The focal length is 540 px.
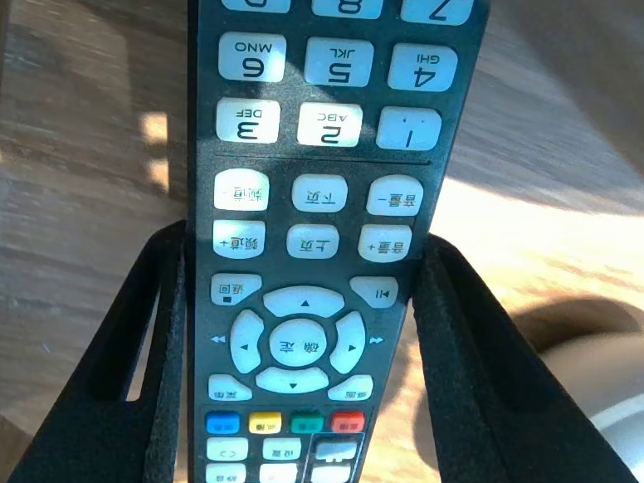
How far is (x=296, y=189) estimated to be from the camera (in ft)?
0.370

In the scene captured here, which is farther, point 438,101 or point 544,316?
point 544,316

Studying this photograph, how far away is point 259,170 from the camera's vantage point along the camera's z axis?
10.9 cm

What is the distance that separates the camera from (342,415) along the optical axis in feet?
0.466

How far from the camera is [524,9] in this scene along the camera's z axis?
0.409ft

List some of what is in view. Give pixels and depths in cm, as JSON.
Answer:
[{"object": "remote", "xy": [331, 119], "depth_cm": 10.8}, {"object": "drawer", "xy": [57, 227], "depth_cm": 12.4}]

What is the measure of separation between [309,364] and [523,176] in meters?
0.071

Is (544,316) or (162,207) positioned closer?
(162,207)

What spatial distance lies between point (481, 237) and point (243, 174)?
0.230 feet

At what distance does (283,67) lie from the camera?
0.101 metres

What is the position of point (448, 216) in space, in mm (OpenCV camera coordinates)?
(32, -6, 142)

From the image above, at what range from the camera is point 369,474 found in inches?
7.25

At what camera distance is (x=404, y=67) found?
4.17 inches

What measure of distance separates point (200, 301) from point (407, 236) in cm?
4.8

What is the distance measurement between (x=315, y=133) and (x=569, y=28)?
0.065 meters

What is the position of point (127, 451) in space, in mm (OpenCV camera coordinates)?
(-28, 30, 73)

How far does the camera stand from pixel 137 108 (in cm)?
11.5

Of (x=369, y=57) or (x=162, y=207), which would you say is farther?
(x=162, y=207)
